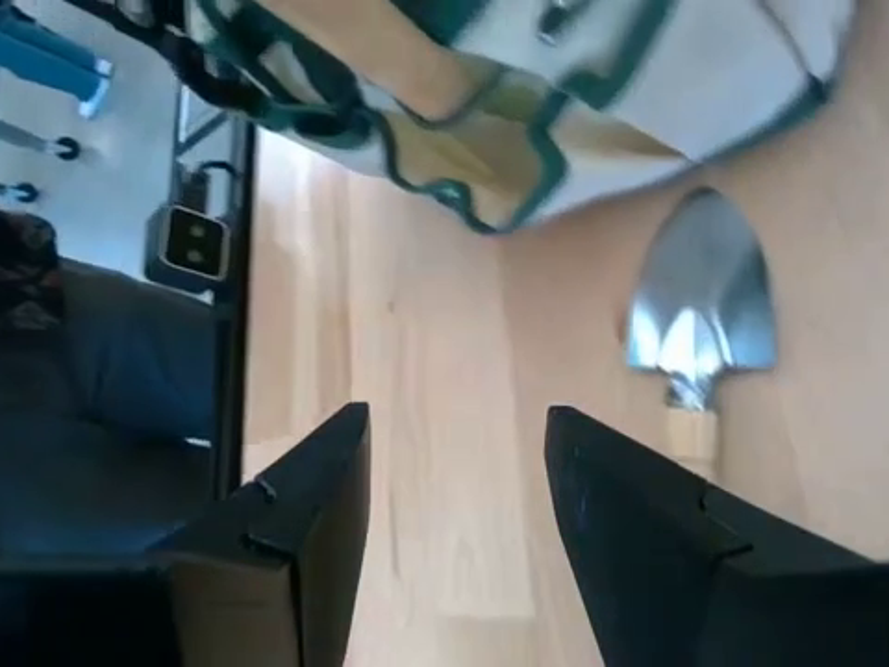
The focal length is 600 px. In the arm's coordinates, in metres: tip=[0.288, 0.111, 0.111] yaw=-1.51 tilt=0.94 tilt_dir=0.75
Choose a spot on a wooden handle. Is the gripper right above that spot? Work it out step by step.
Wooden handle: at (693, 445)
Going straight down, the gripper lands at: (687, 471)
Gap right in the picture ≈ 0.004 m
Gap up in the picture ≈ 0.008 m
Picture right, in the arm's axes = (cos(yaw), sin(yaw)) = (cos(-1.51), sin(-1.51)) = (0.061, -0.998)
Picture up, in the arm's axes = (-sin(yaw), cos(yaw)) = (0.998, 0.061)
Move = gap right * picture right + gap up * picture up = 0.004 * (0.061, -0.998) + 0.008 * (0.998, 0.061) = (0.008, -0.004) m
Target = tip + move = (0.288, 0.111) + (0.008, -0.004) = (0.296, 0.107) m
Length of the move = sqrt(0.008^2 + (-0.004)^2) = 0.009 m
Lined up (within 0.02 m)? 0.009 < 0.02, so yes
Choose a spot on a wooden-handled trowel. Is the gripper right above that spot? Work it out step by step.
Wooden-handled trowel: at (701, 336)
Going straight down, the gripper lands at: (687, 471)
Gap right in the picture ≈ 0.011 m
Gap up in the picture ≈ 0.044 m
Picture right, in the arm's axes = (cos(yaw), sin(yaw)) = (cos(-1.51), sin(-1.51)) = (0.061, -0.998)
Picture up, in the arm's axes = (-sin(yaw), cos(yaw)) = (0.998, 0.061)
Move = gap right * picture right + gap up * picture up = 0.011 * (0.061, -0.998) + 0.044 * (0.998, 0.061) = (0.045, -0.008) m
Target = tip + move = (0.288, 0.111) + (0.045, -0.008) = (0.333, 0.103) m
Length of the move = sqrt(0.045^2 + (-0.008)^2) = 0.046 m
Lined up (within 0.02 m)? 0.046 >= 0.02, so no
